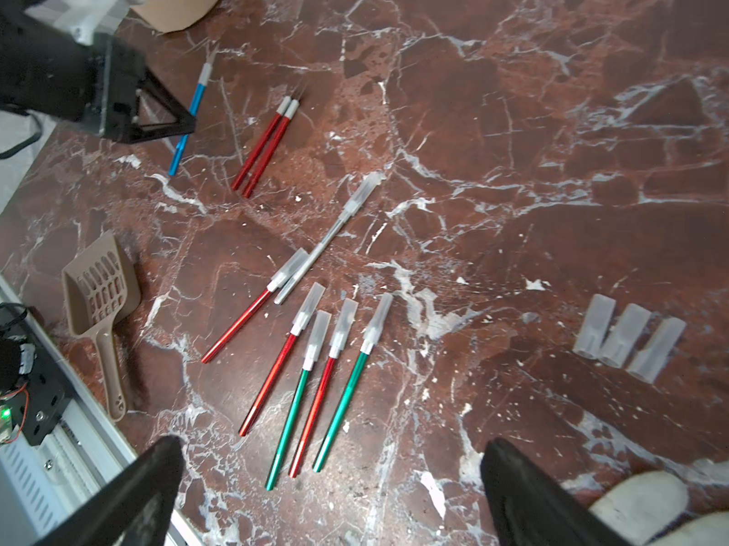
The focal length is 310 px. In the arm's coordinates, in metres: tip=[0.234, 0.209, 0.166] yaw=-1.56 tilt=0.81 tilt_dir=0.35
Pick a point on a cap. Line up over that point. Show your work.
Cap: at (374, 328)
Spot straight below the gripper: (399, 404)
Offset right in the image ≈ -0.015 m
Offset up in the image ≈ 0.054 m
Image right, in the arm's axes = (cos(yaw), sin(yaw)) = (cos(-1.56), sin(-1.56)) = (0.011, -1.000)
Image up, in the arm's axes = (-sin(yaw), cos(yaw)) = (1.000, 0.011)
Move = offset right × image right + offset up × image up = -0.015 × (0.011, -1.000) + 0.054 × (1.000, 0.011) = (0.054, 0.016) m
New position = tip + move = (0.234, 0.209) + (0.054, 0.016) = (0.288, 0.225) m
Length of the move = √(0.054² + 0.016²) = 0.056 m
Lined up before the move (within 0.02 m)? 0.056 ≥ 0.02, so no
